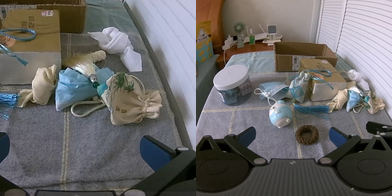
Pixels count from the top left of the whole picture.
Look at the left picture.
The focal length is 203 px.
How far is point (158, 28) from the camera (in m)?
0.369
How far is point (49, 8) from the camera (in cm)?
35.1
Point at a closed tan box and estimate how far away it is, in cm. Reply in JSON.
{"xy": [31, 46], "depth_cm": 26.3}
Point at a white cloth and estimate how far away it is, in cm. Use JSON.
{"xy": [118, 44], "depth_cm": 31.6}
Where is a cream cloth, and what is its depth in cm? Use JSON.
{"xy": [42, 85], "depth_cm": 25.0}
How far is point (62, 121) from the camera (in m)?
0.258
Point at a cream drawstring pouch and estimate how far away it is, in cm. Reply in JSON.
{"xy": [130, 101], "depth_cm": 24.8}
